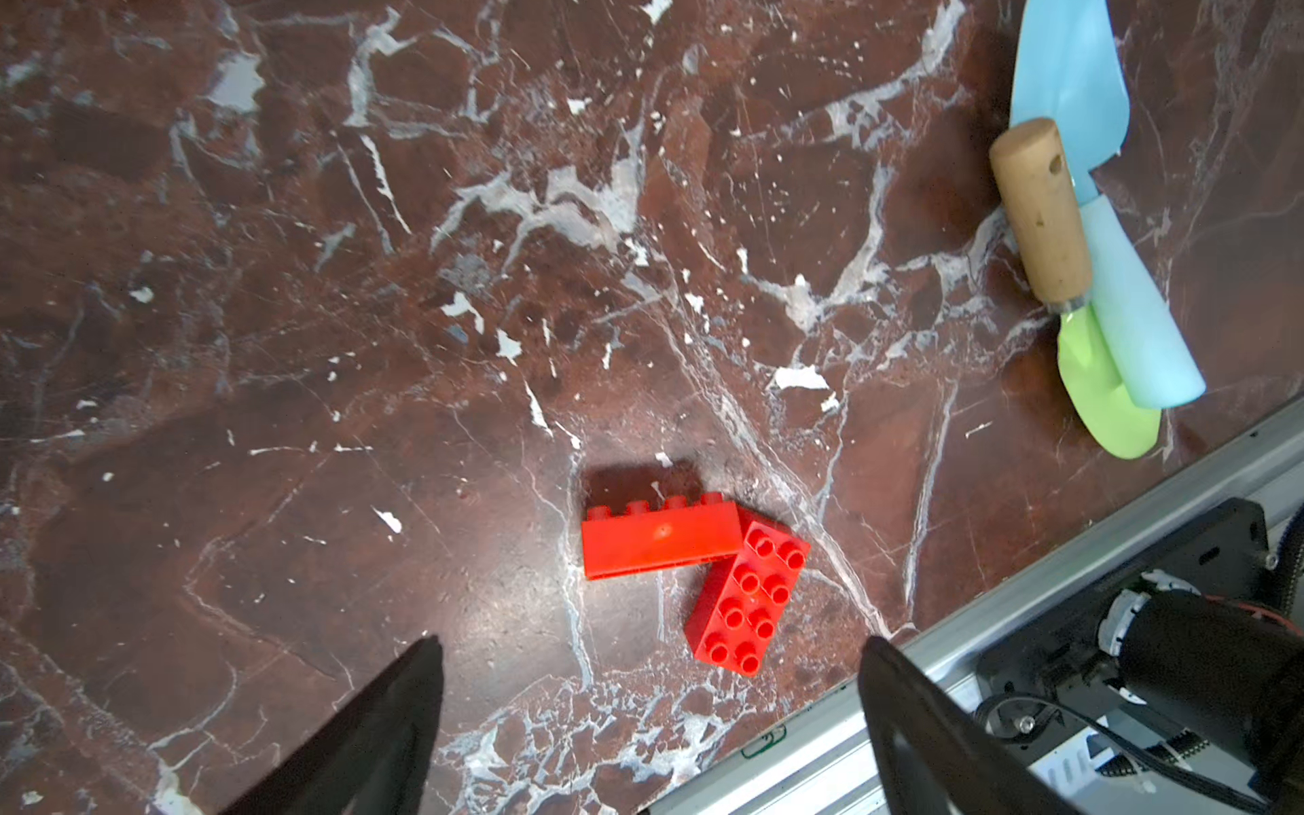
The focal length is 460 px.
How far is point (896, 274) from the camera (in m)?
0.219
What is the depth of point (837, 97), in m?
0.203
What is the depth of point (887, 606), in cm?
24.2
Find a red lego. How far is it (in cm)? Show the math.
Position in the image: (749, 581)
Edge pixels: (714, 664), (774, 527)
Apparent size = √((774 - 714)² + (664 - 527)²) = 150 px
Actual size ≈ 6.2 cm
Distance from the camera = focal length × actual size / apparent size = 460 × 6.2 / 150 = 19.0 cm
